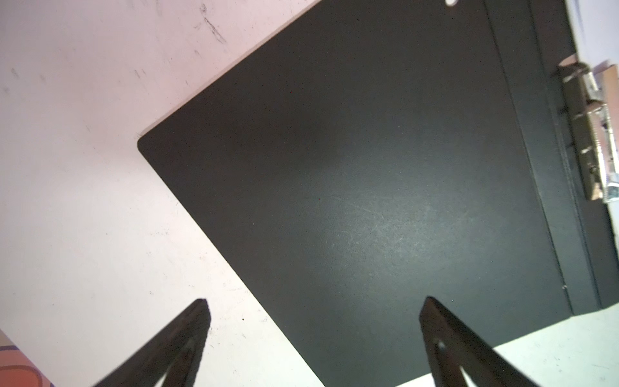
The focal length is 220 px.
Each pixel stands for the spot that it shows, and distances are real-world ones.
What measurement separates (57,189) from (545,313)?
0.416 meters

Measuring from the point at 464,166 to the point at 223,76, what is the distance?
0.176 m

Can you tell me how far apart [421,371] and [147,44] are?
34.0cm

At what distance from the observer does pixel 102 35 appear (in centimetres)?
13.7

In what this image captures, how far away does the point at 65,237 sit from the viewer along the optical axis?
0.177 meters

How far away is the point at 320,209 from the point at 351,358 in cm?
14.7

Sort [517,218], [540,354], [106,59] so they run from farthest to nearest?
[540,354] > [517,218] > [106,59]

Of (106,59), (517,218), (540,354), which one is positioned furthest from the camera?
(540,354)

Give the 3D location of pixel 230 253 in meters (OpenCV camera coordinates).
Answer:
(-0.066, 0.049, 0.178)

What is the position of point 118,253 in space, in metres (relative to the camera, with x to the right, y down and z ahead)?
(-0.161, 0.049, 0.181)

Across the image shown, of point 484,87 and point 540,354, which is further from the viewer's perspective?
point 540,354

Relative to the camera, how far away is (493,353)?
2.55 inches

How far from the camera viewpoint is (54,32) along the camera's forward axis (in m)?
0.137

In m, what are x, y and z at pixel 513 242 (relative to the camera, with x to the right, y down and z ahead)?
(0.161, 0.038, 0.171)

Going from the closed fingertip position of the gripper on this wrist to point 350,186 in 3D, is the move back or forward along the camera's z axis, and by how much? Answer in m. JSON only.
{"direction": "forward", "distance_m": 0.067}

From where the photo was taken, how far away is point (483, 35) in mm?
133

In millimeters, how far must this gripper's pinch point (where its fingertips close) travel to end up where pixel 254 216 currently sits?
92

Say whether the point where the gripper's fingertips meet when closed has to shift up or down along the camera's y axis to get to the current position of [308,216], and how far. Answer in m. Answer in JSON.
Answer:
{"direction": "up", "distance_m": 0.032}

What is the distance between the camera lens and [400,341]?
202 mm

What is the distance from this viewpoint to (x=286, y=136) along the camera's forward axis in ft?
0.497

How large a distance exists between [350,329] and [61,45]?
11.47 inches

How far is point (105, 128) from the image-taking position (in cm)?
15.3

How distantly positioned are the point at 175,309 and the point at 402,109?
24.5 centimetres

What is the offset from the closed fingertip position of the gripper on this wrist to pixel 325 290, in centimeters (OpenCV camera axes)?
(1.4, 3.0, 9.3)

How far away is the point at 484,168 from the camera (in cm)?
15.5

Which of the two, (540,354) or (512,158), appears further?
(540,354)

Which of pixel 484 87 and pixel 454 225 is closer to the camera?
pixel 484 87
